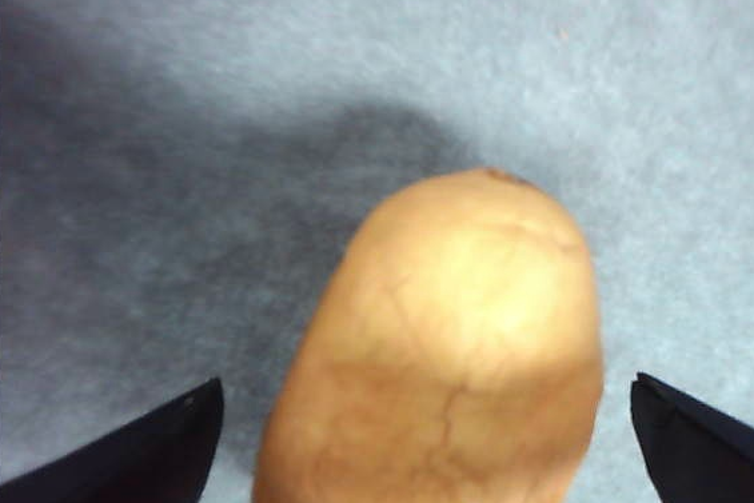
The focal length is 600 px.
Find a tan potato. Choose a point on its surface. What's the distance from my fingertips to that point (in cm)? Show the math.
Where the fingertips would meet: at (428, 396), depth ≈ 13.3 cm
Tan potato: at (426, 436), depth ≈ 9.2 cm
Forward = object depth − fingertip depth = 9.2 − 13.3 = -4.1 cm
Right of the fingertips ≈ 0.0 cm
Down from the fingertips ≈ -0.2 cm
Distance = √(forward² + right² + down²) = √((-4.1)² + 0.0² + (-0.2)²) = 4.1 cm
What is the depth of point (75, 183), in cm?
12.7
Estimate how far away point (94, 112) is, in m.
0.124
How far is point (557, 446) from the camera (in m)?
0.098
